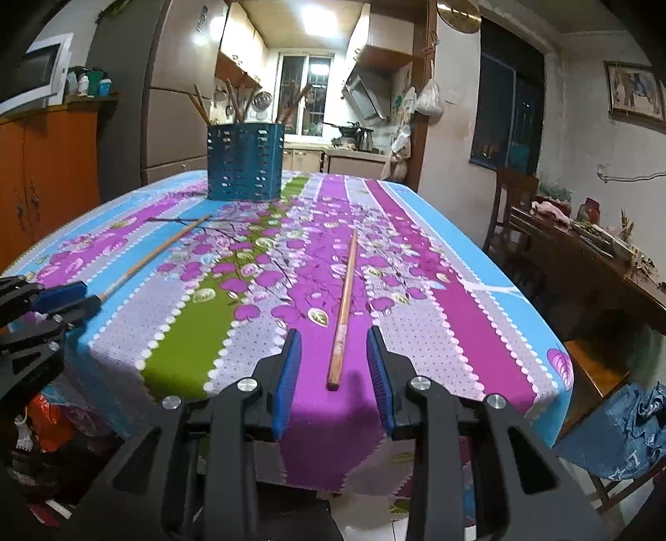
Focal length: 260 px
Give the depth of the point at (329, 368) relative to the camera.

Estimated at 0.134 m.

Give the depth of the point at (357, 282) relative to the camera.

Estimated at 0.222 m.

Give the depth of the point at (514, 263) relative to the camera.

Estimated at 1.420 m.

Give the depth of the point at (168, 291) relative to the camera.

Estimated at 0.177 m.

